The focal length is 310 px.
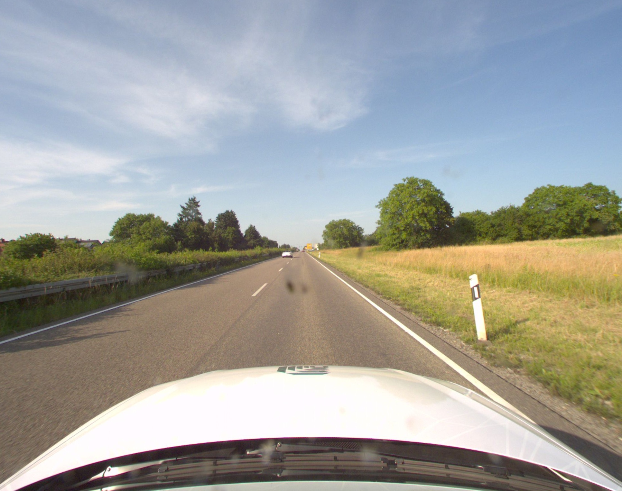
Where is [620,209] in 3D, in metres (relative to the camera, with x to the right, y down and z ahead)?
(54.93, -6.30, 58.09)

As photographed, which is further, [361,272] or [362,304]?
[361,272]

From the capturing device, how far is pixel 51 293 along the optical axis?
25.8 feet

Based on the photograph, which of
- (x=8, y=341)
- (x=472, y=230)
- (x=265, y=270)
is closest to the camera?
(x=8, y=341)

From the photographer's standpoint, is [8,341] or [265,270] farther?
[265,270]

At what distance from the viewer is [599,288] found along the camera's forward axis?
7.64m

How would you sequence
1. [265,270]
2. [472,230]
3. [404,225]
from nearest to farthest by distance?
1. [265,270]
2. [404,225]
3. [472,230]

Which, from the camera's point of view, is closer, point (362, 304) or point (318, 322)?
point (318, 322)

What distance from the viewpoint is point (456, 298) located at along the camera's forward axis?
9.29m

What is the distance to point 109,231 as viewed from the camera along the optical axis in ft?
222

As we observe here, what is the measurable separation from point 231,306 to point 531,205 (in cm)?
6756

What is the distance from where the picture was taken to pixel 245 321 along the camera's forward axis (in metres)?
6.58

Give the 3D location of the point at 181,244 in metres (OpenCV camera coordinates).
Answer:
(-28.38, -0.13, 66.78)

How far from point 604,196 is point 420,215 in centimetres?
3703

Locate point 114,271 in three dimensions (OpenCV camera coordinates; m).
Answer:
(-7.29, 0.94, 11.19)

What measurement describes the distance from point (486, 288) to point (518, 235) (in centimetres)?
4936

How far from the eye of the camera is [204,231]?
258 feet

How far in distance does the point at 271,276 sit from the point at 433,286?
9.02m

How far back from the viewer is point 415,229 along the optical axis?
173 feet

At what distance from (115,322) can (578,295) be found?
11.1m

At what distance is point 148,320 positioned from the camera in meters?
6.83

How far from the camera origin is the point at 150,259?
1303 cm

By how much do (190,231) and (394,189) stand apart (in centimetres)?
4734
